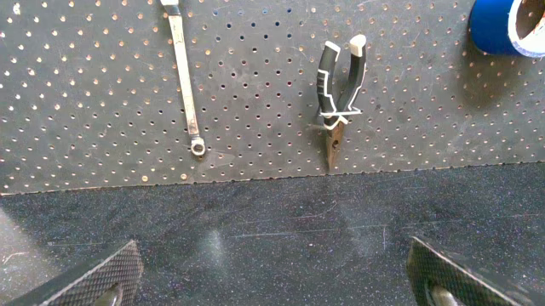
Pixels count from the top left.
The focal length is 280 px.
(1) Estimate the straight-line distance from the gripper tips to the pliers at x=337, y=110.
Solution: 24.8 cm
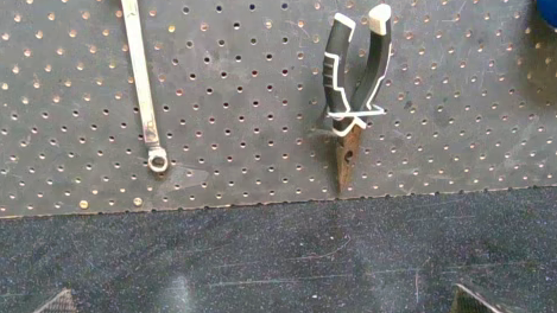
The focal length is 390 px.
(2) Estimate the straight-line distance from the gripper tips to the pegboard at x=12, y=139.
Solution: 33.0 cm
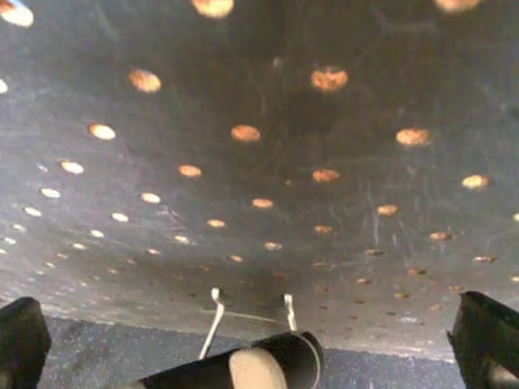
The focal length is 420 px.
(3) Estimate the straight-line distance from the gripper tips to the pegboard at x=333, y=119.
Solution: 5.4 cm
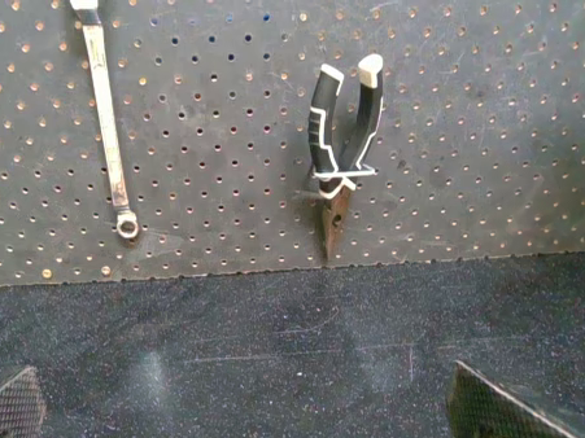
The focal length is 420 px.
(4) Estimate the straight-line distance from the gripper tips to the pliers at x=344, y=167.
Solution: 24.7 cm
